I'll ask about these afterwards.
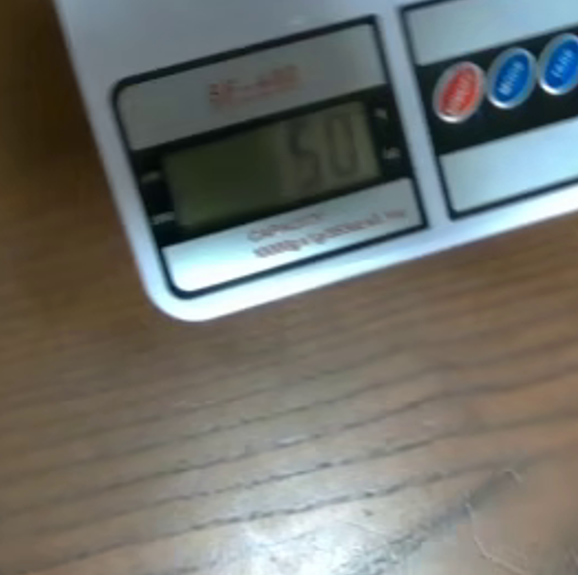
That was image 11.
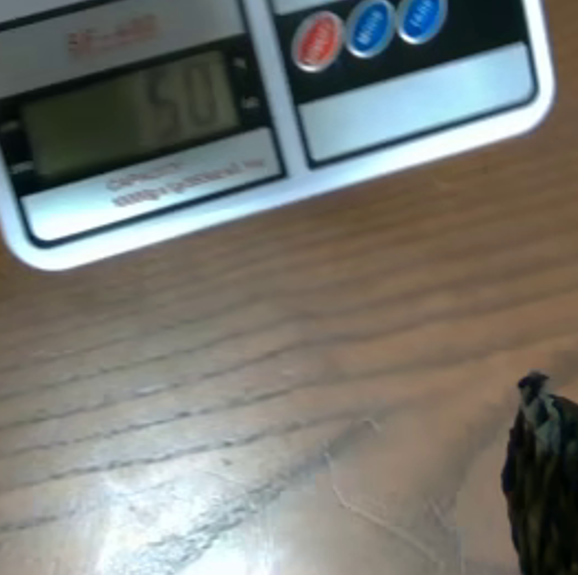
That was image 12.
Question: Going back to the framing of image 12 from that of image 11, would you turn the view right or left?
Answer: right

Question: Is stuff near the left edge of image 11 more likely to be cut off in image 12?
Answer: yes

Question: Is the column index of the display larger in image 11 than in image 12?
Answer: yes

